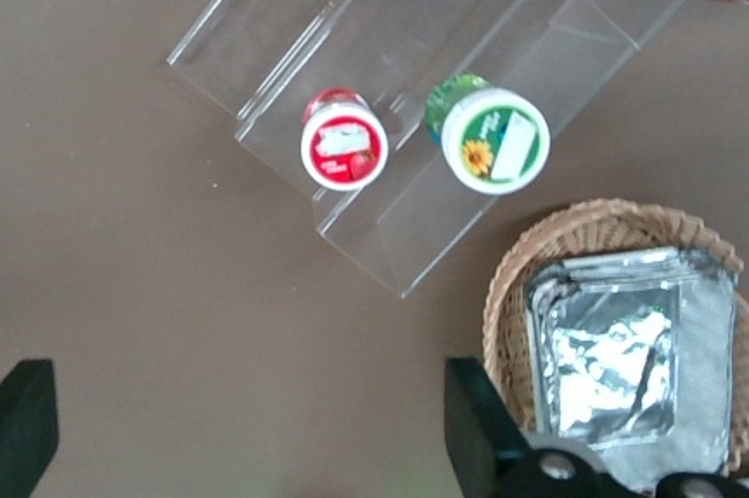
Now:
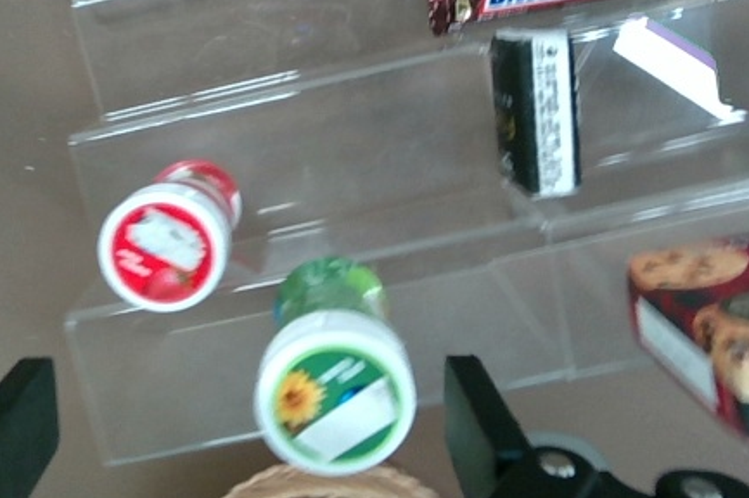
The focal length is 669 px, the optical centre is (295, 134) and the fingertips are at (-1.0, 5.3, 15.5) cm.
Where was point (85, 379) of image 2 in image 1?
[354, 260]
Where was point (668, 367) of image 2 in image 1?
out of view
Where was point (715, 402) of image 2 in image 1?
out of view
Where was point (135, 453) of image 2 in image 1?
[413, 279]
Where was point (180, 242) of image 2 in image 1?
[351, 136]
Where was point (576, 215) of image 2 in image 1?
out of view
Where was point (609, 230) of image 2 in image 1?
out of view
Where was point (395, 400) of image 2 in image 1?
[528, 118]
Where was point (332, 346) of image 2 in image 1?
[474, 116]
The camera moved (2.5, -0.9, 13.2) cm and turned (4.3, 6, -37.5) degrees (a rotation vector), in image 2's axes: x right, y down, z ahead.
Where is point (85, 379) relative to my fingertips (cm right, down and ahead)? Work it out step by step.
In image 1: (354, 260)
Lens distortion: small
Without the rotation = (354, 260) rotated by (-4.3, -6, 37.5) degrees = (182, 298)
Shift in x = 182 - 85 = 97 px
Pixels from centre = 182 - 295 = -113 px
Depth = (focal length × move right - pixels from centre × move ahead) / shift = (669 × 2.5 - (-113) × 13.2) / 97 = (1672.5 - (-1491.6)) / 97 = 3164.1 / 97 = 32.6 cm
Right of the camera ≈ -10.3 cm
Down from the camera ≈ 12.1 cm
Offset = (right, down, depth) - fingertips = (-10.3, 12.1, 32.6) - (-1.0, 5.3, 15.5) = (-9.3, 6.8, 17.1) cm
Between the fingers? no
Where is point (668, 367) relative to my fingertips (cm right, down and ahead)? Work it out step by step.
In image 1: out of view, so can't triangulate
Depth by eye ≈ 27.3 cm
Right of the camera ≈ 15.4 cm
Down from the camera ≈ 9.7 cm
Offset = (right, down, depth) - fingertips = (15.4, 9.7, 27.3) - (-1.0, 5.3, 15.5) = (16.4, 4.4, 11.8) cm
Between the fingers? no
